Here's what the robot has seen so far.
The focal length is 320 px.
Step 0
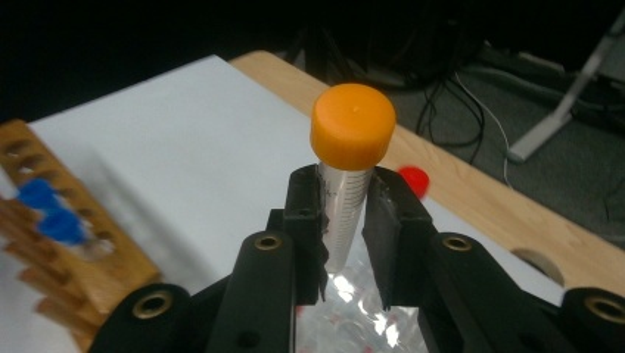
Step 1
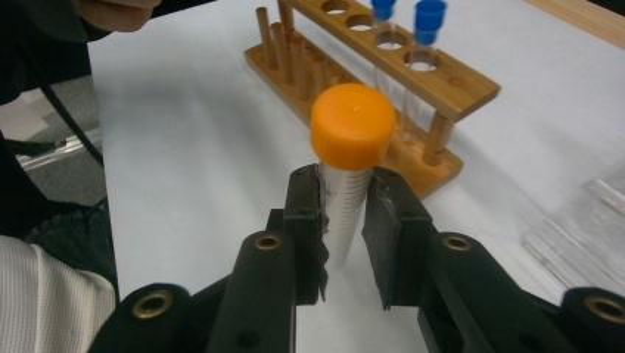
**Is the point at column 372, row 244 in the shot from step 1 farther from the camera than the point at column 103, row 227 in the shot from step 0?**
no

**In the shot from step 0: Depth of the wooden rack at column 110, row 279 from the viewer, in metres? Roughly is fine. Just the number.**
0.19

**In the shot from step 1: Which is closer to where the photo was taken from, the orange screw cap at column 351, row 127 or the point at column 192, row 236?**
orange screw cap at column 351, row 127

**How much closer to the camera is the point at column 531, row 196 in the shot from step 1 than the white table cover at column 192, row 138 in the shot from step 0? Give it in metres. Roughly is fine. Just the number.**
0.17

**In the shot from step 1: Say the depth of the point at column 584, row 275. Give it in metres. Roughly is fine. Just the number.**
0.19

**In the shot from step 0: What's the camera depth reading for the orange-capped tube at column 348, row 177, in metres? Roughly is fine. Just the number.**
0.08

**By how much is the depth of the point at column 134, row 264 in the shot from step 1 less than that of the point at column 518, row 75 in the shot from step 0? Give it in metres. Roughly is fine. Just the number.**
1.41

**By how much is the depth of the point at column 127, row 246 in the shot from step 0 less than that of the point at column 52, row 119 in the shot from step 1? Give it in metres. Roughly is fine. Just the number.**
1.09

